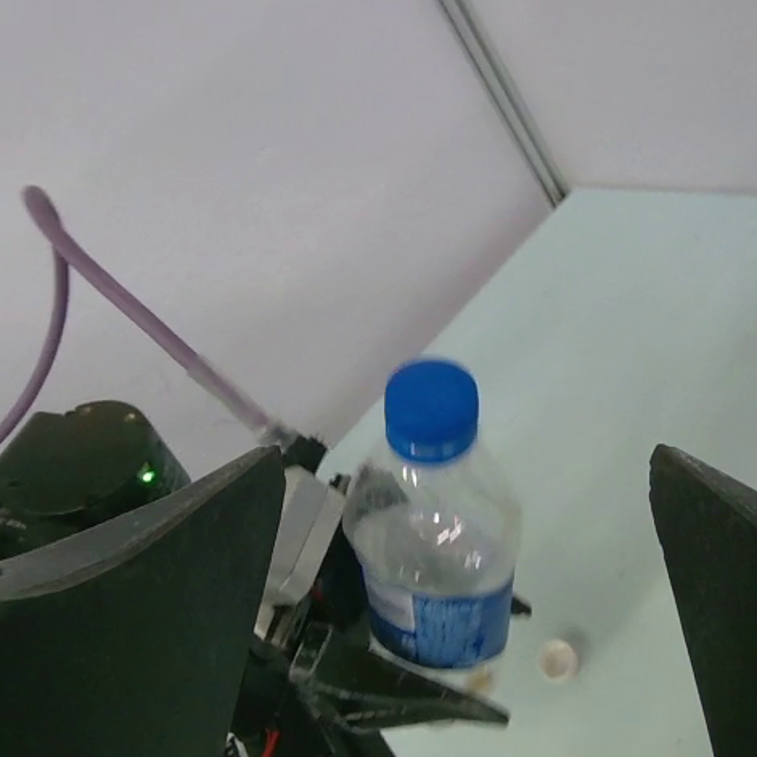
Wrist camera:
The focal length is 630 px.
- If the robot finishes with the white cap near (556, 658) and moves on to the blue cap near (433, 405), is its sideways motion in the image to the right or left?
= left
- Suppose the image were accidentally flipped horizontally. Would the white cap near (556, 658) then show up to the left or right of the blue cap near (433, 405)?
= left
- If a flash went off at the camera, which object would its light reach first, the blue cap near (433, 405) or the white cap near (556, 658)?
= the blue cap
